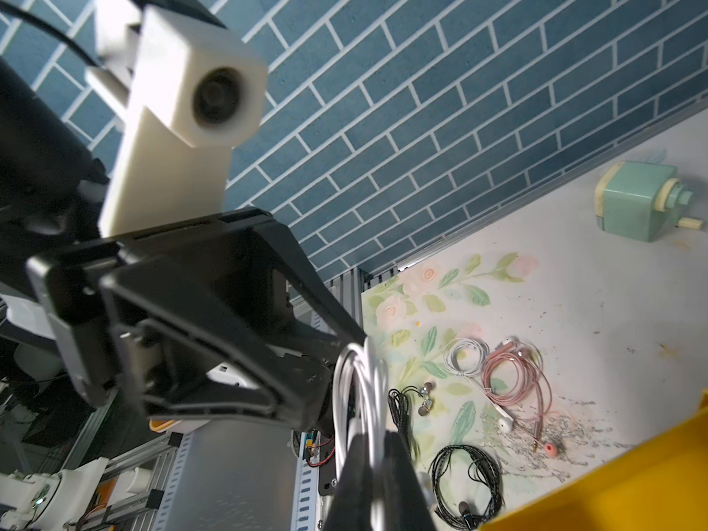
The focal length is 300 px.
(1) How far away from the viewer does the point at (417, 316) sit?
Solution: Approximately 20.3 in.
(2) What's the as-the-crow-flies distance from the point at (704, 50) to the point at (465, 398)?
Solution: Approximately 24.0 in.
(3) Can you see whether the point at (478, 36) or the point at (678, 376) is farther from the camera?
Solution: The point at (478, 36).
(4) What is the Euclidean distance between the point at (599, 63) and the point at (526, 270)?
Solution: Approximately 12.4 in.
